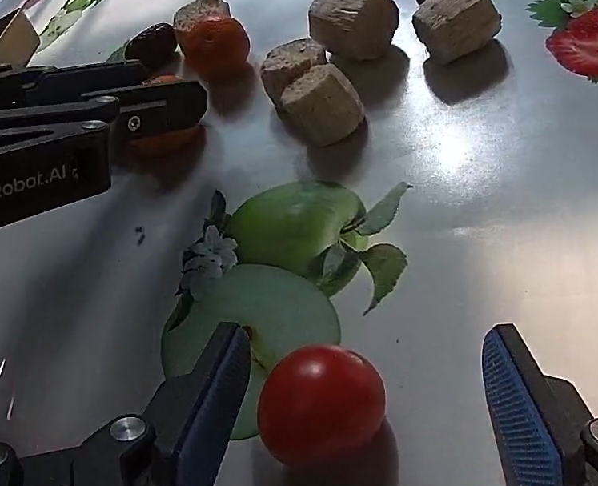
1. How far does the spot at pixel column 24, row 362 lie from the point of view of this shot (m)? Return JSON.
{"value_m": 0.175}
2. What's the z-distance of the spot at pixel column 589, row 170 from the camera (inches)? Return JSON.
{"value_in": 5.4}
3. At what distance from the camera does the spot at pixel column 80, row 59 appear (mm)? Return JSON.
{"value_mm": 304}
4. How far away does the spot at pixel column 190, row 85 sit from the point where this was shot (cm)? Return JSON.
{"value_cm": 17.7}
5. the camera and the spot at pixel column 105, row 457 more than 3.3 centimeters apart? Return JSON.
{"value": true}
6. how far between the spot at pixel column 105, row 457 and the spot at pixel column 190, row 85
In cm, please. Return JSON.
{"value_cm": 14.1}
